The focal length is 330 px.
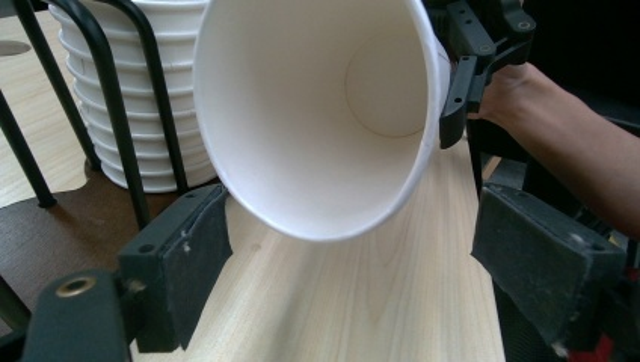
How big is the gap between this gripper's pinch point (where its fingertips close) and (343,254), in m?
0.106

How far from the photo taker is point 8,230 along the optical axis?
17.3 centimetres

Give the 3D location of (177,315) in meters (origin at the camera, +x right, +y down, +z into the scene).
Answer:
(-0.031, 0.029, 0.070)

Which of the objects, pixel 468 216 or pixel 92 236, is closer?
pixel 92 236

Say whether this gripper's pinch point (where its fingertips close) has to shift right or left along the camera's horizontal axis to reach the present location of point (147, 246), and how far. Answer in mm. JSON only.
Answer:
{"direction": "left", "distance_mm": 46}

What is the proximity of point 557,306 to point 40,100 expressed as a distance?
0.388m

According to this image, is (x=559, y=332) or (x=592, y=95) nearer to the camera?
(x=559, y=332)

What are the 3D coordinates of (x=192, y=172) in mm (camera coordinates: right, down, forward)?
(-82, -6, 211)

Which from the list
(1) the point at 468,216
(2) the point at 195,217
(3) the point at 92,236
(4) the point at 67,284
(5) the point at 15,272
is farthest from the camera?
(1) the point at 468,216

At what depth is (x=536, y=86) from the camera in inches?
9.79

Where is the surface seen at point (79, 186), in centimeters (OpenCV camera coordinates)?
(-16.3, 0.3, 22.0)

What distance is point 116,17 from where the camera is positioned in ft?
0.471

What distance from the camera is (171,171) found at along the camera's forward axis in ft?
0.660

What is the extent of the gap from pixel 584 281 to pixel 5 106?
0.225 m

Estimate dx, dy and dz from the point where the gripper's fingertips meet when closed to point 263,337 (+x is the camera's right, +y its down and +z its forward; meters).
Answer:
(-0.038, 0.071, 0.050)

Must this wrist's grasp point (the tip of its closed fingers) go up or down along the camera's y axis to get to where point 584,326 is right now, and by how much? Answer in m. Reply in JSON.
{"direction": "down", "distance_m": 0.021}

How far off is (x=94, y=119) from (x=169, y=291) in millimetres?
161

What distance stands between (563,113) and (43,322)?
31.6 centimetres

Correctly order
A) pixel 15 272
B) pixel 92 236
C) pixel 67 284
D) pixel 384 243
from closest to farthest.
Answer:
pixel 67 284, pixel 15 272, pixel 92 236, pixel 384 243

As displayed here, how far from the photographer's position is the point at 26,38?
1.261 feet

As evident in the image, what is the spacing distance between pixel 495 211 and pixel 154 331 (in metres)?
0.086

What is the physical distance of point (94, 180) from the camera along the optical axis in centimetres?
21.0

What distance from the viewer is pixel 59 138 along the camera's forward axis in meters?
0.255

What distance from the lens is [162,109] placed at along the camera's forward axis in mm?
169

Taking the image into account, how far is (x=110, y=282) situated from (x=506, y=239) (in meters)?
0.088

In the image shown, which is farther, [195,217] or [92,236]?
[92,236]

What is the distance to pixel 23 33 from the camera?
1.286 feet
